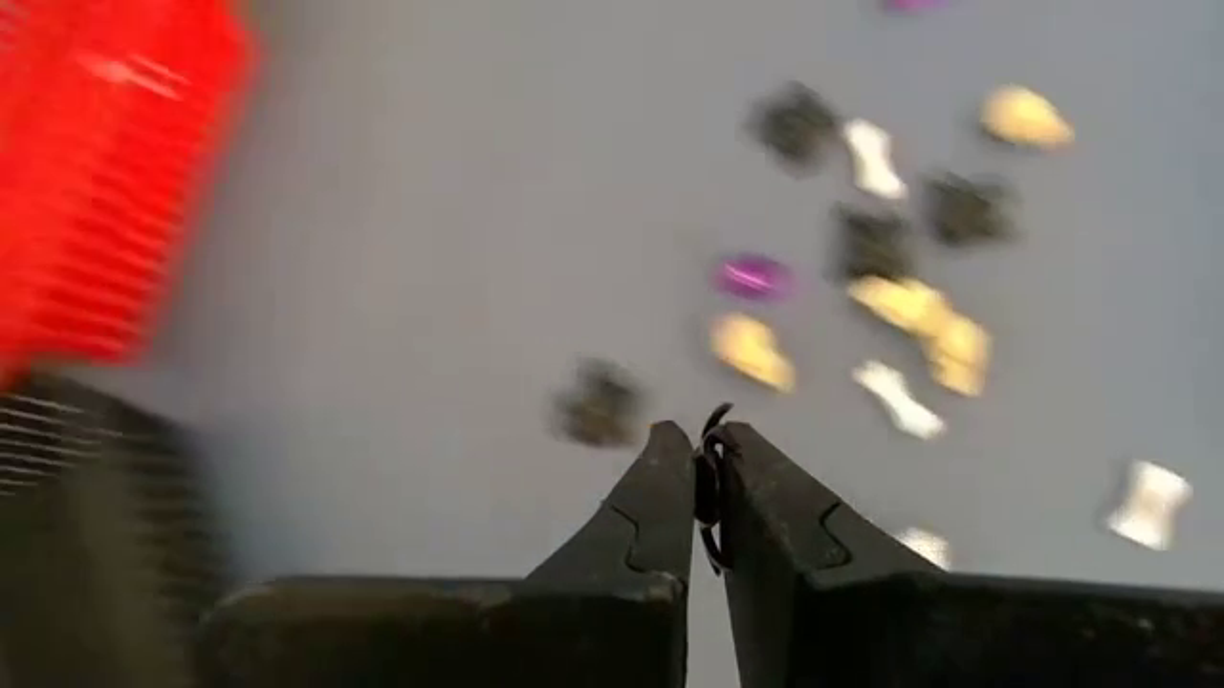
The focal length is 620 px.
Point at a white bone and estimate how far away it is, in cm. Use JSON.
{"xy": [915, 421], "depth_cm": 19.9}
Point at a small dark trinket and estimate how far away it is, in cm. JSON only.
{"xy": [966, 201], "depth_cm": 21.1}
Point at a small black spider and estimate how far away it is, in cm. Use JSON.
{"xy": [796, 123], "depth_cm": 21.7}
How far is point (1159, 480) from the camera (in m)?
0.196
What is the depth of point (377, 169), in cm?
22.0
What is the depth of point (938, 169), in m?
0.216
